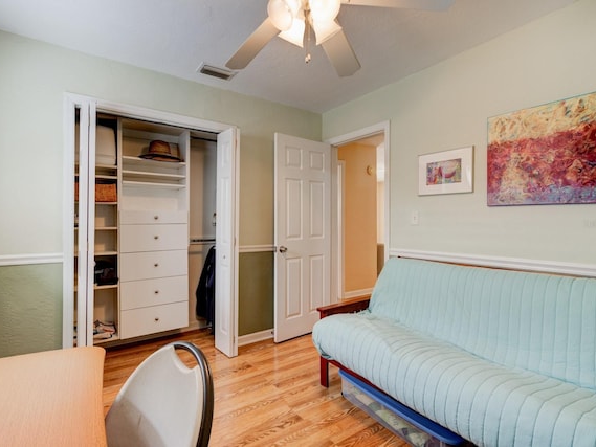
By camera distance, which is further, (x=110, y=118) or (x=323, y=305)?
(x=323, y=305)

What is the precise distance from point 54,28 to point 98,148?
93 centimetres

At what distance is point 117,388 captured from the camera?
210cm

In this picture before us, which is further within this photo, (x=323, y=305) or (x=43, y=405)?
(x=323, y=305)

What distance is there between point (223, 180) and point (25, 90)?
4.94 ft

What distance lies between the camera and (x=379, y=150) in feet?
17.9

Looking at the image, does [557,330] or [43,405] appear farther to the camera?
[557,330]

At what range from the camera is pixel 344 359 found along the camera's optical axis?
189 centimetres

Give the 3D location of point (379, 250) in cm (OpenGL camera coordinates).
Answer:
(146, -49, -538)

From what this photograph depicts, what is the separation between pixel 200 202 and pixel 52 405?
2.76 metres

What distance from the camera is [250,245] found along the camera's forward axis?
9.88 feet

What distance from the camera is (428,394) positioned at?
1.43 meters

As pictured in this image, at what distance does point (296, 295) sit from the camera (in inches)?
122

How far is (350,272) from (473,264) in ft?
8.34

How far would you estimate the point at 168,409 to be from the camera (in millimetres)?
754

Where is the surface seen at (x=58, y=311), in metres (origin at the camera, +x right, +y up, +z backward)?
(-1.73, -0.64, -2.09)

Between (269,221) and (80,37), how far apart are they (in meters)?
2.08

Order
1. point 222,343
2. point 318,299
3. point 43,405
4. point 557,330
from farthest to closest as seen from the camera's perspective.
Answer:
1. point 318,299
2. point 222,343
3. point 557,330
4. point 43,405

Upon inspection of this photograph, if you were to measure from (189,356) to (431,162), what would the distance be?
2.65 meters

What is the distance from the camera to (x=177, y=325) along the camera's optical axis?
299cm

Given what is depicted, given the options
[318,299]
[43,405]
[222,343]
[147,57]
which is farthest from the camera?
[318,299]

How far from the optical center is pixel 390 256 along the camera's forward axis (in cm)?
272

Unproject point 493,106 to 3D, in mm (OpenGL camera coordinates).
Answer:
(1336, 803, -2081)
